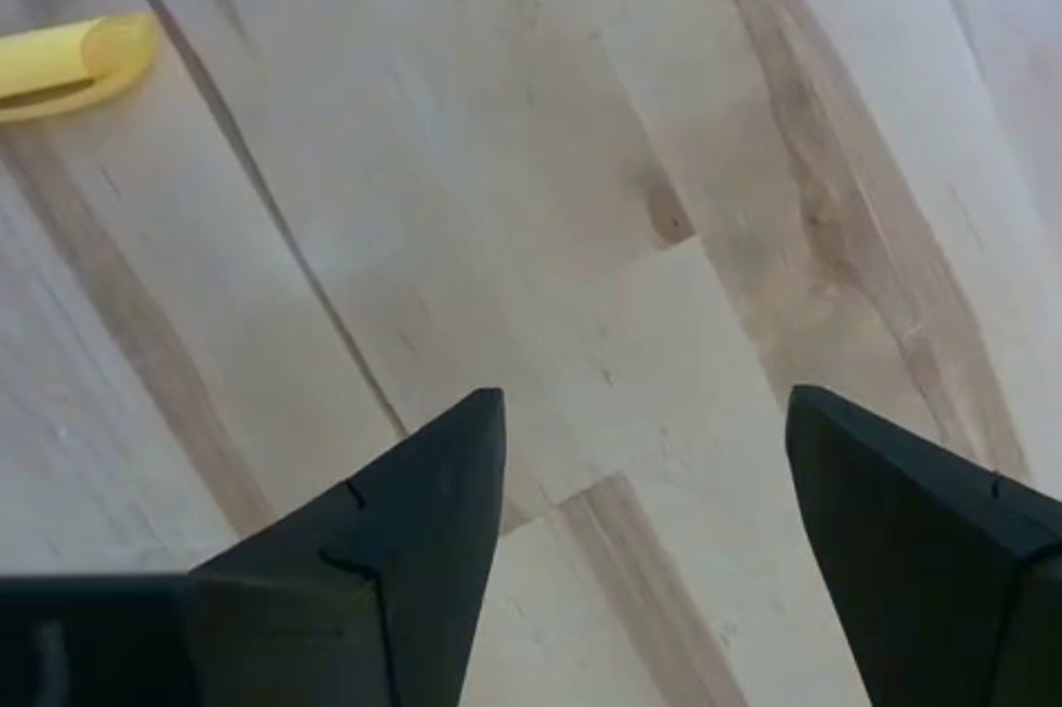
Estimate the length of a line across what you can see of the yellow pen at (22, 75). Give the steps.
True span: about 1.7 cm
Endpoints: (14, 33), (31, 119)
Span in pixels = sqrt((31 - 14)^2 + (119 - 33)^2) = 88 px
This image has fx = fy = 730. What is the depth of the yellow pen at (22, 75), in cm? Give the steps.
Distance from the camera = focal length * true span / span in pixels = 730 * 1.7 / 88 = 14.1 cm
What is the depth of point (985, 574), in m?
0.064
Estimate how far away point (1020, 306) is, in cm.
19.7
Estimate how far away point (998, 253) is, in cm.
19.5
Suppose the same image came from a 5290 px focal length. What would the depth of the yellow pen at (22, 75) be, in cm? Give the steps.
Distance from the camera = focal length * true span / span in pixels = 5290 * 1.7 / 88 = 102.2 cm
